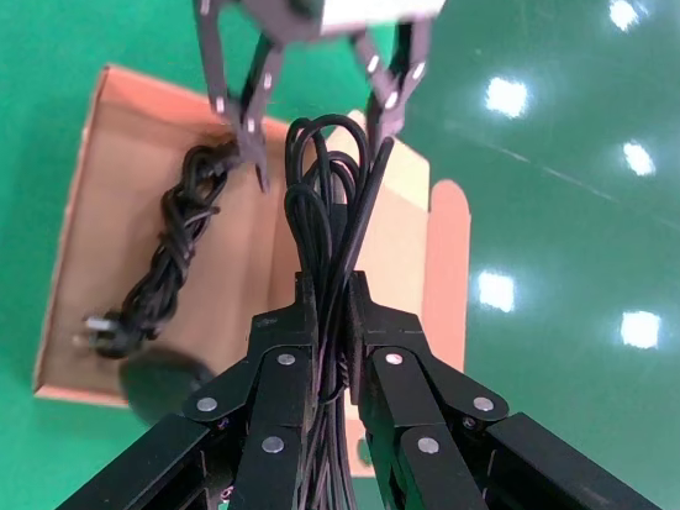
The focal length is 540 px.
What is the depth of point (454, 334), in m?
0.552
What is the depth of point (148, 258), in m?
0.418
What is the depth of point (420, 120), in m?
0.577
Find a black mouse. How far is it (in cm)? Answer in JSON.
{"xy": [162, 380], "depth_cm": 40.8}
